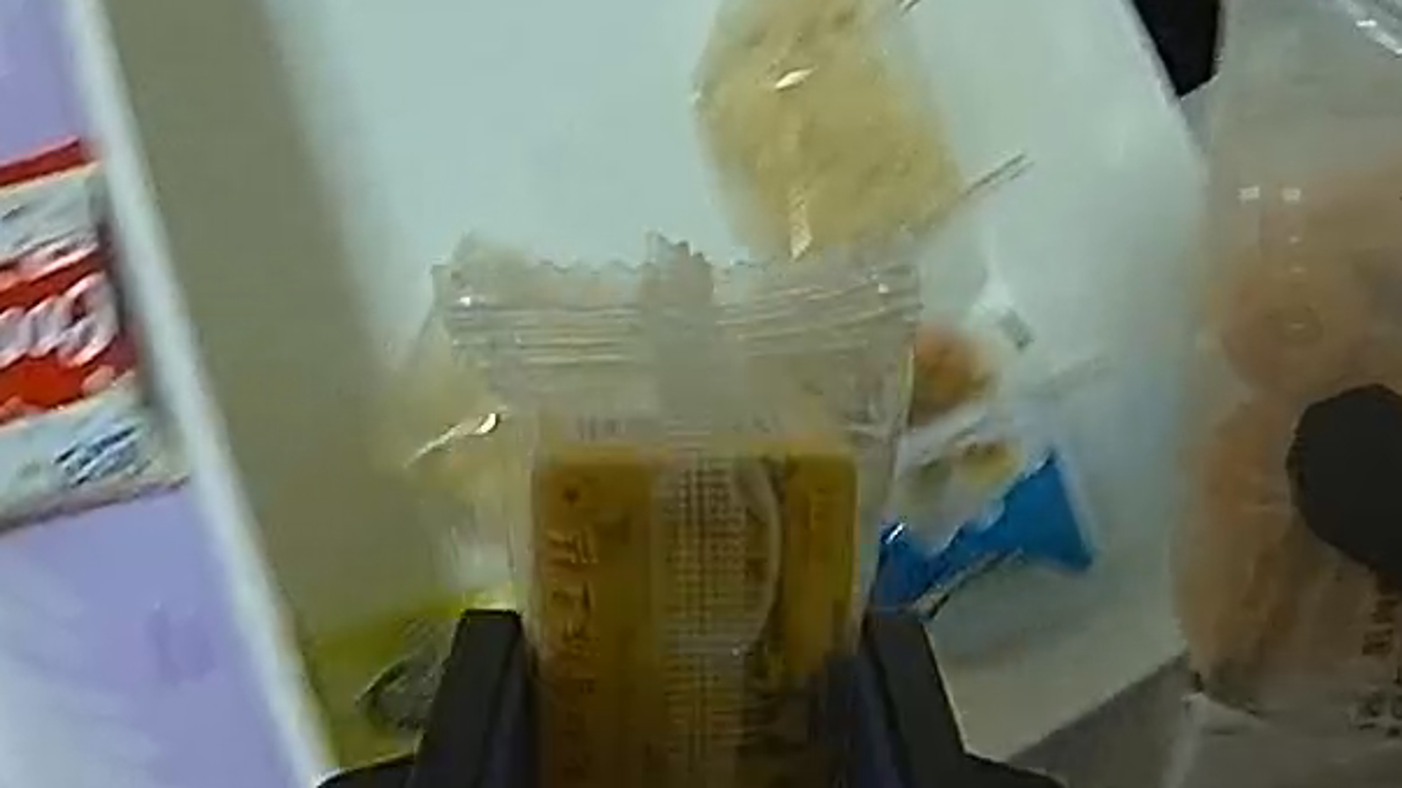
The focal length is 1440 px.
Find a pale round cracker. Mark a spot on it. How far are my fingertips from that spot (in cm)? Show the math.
Where the fingertips would meet: pixel (664, 675), depth ≈ 13.1 cm
Pale round cracker: pixel (826, 96), depth ≈ 37.0 cm
Ahead = object depth - fingertip depth = 37.0 - 13.1 = 23.9 cm
Right of the fingertips ≈ 4.2 cm
Down from the fingertips ≈ -8.8 cm
Straight-line distance = √(ahead² + right² + down²) = √(23.9² + 4.2² + (-8.8)²) = 25.8 cm
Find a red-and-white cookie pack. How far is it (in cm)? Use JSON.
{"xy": [1, 352], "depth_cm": 28.3}
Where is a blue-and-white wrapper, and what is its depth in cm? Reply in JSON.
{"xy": [989, 524], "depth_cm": 36.2}
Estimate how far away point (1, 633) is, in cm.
28.1
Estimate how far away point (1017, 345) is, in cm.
40.0
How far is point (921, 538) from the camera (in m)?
0.349
